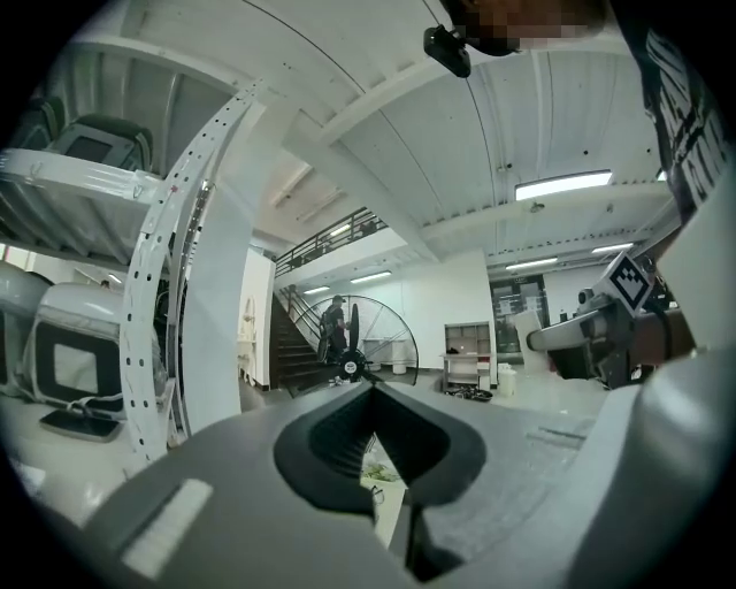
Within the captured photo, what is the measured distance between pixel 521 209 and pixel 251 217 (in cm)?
289.2

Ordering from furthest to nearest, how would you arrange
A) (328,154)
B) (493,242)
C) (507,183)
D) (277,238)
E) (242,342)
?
(277,238), (493,242), (242,342), (507,183), (328,154)

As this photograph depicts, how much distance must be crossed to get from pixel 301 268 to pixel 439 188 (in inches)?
144.52

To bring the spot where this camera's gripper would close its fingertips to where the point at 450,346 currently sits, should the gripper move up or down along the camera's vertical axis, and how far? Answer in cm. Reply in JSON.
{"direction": "down", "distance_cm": 95.8}

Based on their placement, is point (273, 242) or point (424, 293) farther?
point (273, 242)

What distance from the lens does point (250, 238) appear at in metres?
0.669

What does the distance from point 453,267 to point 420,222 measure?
1.412 meters

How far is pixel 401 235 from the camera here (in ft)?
7.933

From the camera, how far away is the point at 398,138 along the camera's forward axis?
1.219m

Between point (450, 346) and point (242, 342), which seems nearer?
point (242, 342)

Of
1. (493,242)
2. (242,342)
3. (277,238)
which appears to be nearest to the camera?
(242,342)

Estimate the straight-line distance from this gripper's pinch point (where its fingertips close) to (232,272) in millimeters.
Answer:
759

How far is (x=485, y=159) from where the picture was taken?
1290 millimetres

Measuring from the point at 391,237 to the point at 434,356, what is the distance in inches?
96.36

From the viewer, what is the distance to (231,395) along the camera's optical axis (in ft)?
1.694

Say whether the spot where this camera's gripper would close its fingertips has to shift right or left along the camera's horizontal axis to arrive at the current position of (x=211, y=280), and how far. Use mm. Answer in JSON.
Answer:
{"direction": "left", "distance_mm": 604}

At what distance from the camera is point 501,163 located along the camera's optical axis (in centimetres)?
129.0

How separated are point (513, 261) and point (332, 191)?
546.5 cm

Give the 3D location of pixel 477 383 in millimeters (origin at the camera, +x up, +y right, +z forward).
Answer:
(-1525, 1885, 2526)

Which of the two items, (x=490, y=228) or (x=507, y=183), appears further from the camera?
(x=490, y=228)

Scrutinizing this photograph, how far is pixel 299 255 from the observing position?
489.9cm

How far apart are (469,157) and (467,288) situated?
7.925 feet

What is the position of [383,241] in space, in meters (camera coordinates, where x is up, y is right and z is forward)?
(0.964, 0.262, 2.970)

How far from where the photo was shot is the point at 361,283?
14.706 feet

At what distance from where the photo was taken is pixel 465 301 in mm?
3146

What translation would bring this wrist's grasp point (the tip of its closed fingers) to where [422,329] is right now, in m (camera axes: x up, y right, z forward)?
(-0.659, 1.121, 3.398)

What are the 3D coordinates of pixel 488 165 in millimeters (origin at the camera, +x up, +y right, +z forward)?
(1374, 1254, 1352)
